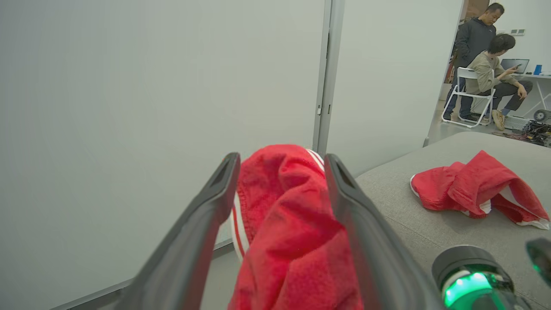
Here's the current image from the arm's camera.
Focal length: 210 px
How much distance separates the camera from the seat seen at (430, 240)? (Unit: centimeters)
38cm
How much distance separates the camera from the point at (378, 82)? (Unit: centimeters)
87cm
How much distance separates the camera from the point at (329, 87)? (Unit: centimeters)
73cm
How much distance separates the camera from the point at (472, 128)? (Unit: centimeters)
253cm
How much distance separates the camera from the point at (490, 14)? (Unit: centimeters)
207cm
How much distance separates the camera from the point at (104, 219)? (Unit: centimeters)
46cm
